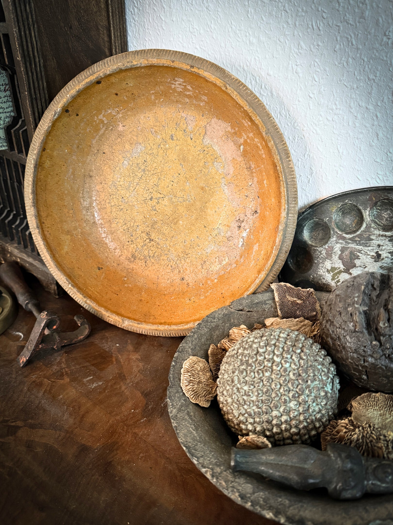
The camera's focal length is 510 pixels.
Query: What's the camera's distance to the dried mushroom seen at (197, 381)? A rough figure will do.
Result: 51 centimetres.
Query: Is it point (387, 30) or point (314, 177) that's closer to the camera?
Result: Point (387, 30).
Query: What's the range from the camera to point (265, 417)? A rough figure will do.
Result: 46 centimetres.
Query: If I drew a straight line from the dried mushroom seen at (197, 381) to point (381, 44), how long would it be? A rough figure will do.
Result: 40 centimetres.
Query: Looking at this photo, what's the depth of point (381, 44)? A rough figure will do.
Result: 55 centimetres.
